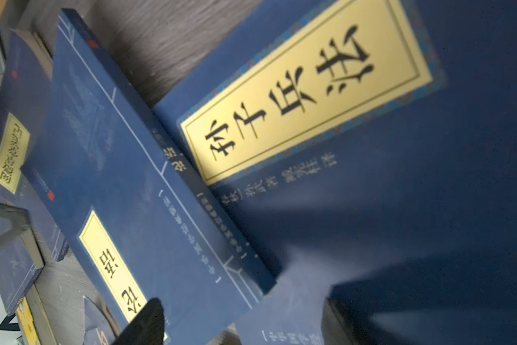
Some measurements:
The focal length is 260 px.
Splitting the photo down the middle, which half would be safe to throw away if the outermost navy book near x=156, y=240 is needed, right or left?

Right.

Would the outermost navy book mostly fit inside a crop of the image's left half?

Yes.

